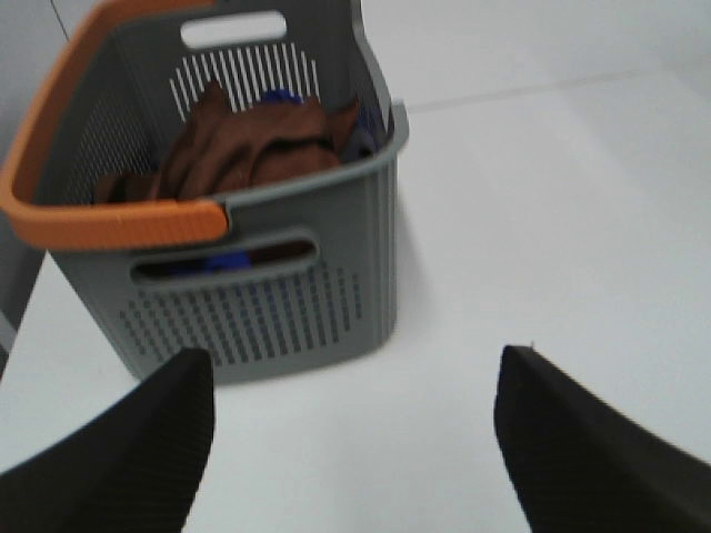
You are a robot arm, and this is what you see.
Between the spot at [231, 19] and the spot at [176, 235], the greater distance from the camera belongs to the spot at [231, 19].
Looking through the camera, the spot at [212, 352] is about 16.4 in away.
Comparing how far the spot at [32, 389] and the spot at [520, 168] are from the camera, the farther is the spot at [520, 168].
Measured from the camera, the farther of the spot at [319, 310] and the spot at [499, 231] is the spot at [499, 231].
